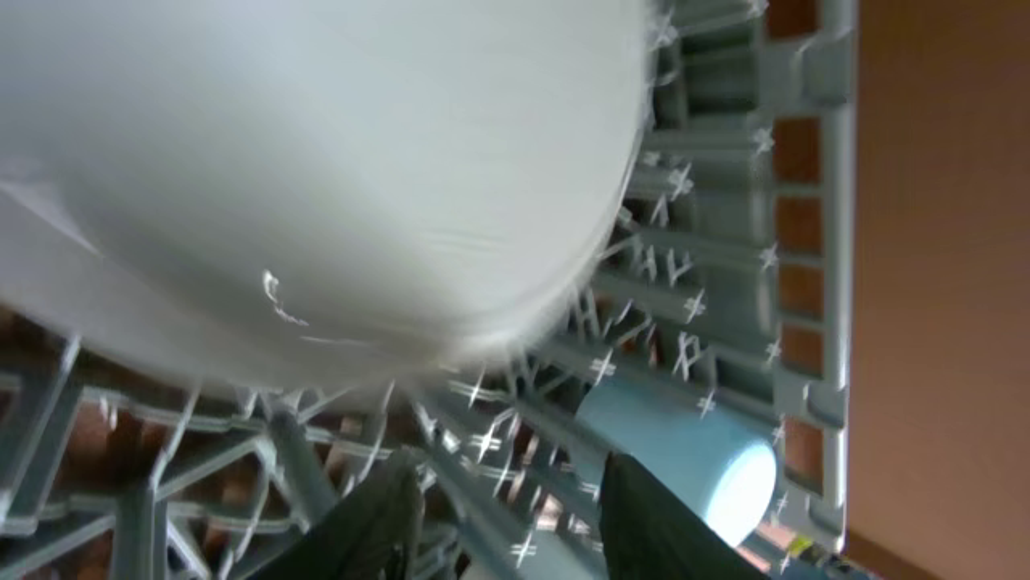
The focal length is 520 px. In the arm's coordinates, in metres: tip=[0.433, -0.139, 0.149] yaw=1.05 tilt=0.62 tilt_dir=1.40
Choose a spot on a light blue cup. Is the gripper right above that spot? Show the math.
Light blue cup: at (684, 459)
Where the gripper would land: (318, 310)
Error right in the image ≈ 0.142 m
Error up in the image ≈ -0.077 m
Image right, in the arm's axes = (cos(yaw), sin(yaw)) = (cos(1.05), sin(1.05)) = (0.498, 0.867)
Image up, in the arm's axes = (-sin(yaw), cos(yaw)) = (-0.867, 0.498)
Move = error right * image right + error up * image up = 0.142 * (0.498, 0.867) + (-0.077) * (-0.867, 0.498) = (0.137, 0.085) m
Target = tip + move = (0.433, -0.139) + (0.137, 0.085) = (0.570, -0.054) m
Length of the move = sqrt(0.137^2 + 0.085^2) = 0.161 m
Lined up (within 0.02 m)? 0.161 >= 0.02, so no
